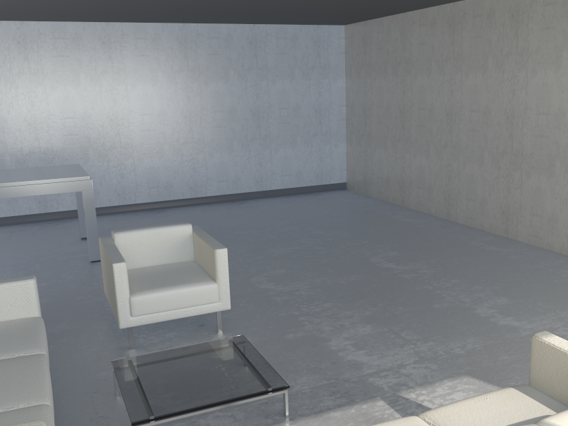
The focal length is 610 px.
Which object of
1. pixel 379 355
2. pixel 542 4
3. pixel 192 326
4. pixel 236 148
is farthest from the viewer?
pixel 236 148

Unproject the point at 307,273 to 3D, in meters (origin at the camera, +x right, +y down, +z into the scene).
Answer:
(0.21, 0.54, 5.46)

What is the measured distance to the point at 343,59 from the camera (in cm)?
933

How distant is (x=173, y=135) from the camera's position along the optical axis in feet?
28.1

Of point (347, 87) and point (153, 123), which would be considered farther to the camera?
point (347, 87)

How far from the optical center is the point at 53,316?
4.64m

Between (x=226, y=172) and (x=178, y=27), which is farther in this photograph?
(x=226, y=172)

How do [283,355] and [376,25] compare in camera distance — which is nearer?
[283,355]

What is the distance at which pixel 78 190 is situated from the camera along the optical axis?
5900 millimetres

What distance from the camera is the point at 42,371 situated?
2896mm

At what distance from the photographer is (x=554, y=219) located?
5.80 meters

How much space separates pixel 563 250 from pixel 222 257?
3.49 metres

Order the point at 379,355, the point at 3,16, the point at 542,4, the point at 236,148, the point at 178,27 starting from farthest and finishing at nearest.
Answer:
the point at 236,148, the point at 178,27, the point at 3,16, the point at 542,4, the point at 379,355

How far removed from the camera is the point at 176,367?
329 cm

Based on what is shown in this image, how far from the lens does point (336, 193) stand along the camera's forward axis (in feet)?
30.8

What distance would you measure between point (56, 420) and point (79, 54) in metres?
5.84

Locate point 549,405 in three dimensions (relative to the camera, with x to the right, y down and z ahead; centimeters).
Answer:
(105, 77, 237)

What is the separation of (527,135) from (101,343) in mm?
4431

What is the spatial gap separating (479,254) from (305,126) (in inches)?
164

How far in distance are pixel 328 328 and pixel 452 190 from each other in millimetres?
3628

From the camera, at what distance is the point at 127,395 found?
3.00m

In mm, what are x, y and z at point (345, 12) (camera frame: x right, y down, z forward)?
(752, -2460, 7521)

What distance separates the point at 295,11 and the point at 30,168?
3.50 metres
